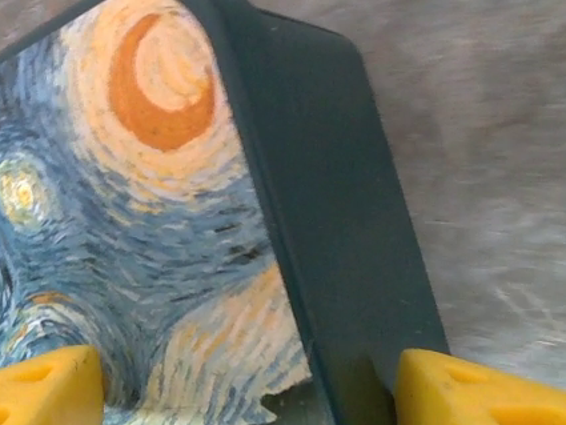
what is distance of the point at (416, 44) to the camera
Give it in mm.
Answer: It's about 130 millimetres away.
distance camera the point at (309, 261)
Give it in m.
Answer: I'd estimate 0.077 metres.
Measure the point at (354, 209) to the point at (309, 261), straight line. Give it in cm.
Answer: They're about 2.5 centimetres apart.
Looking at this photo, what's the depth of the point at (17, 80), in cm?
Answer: It's roughly 8.7 centimetres from the lens.
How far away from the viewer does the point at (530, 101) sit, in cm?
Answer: 12.3 centimetres.
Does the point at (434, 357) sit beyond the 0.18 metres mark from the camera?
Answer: no
